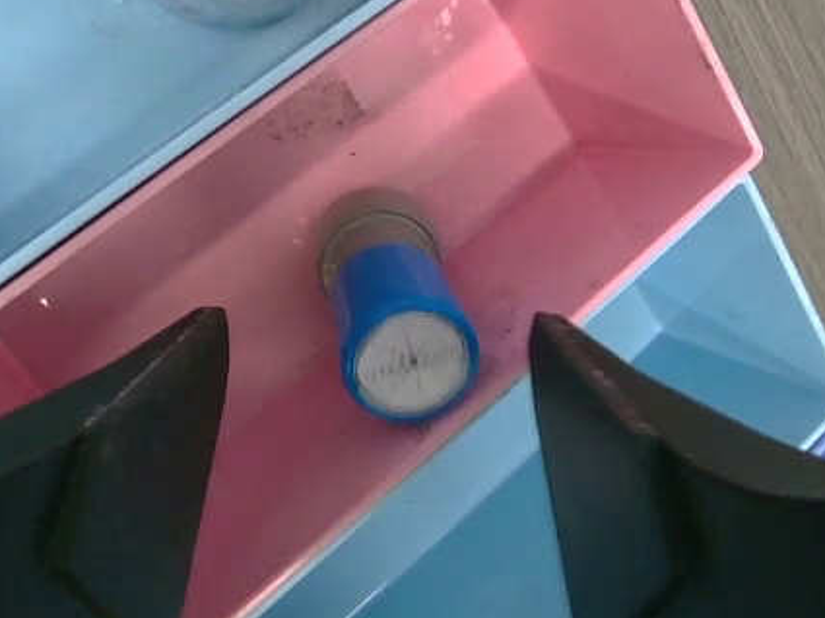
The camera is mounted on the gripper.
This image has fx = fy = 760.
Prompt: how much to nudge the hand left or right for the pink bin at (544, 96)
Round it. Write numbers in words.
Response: Right two inches

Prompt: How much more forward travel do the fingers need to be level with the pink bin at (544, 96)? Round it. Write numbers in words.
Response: Four inches

